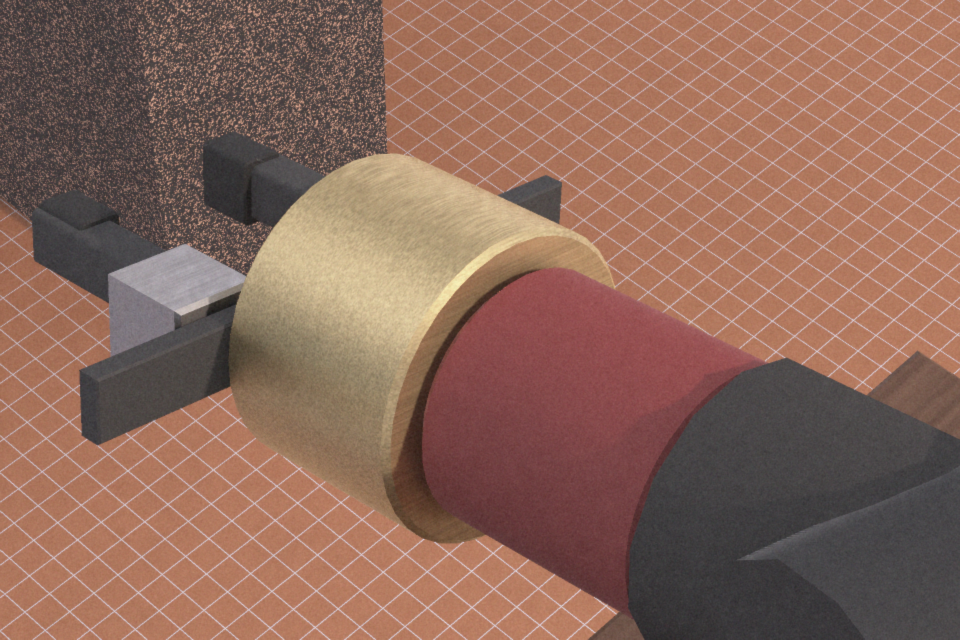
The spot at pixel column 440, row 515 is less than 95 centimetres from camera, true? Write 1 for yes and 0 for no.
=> 1
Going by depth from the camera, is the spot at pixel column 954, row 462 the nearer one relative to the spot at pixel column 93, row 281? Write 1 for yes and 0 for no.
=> 1
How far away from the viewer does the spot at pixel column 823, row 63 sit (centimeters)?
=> ~208.5 centimetres
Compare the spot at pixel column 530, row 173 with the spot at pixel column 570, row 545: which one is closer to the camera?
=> the spot at pixel column 570, row 545
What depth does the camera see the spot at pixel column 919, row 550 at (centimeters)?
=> ~41.9 centimetres
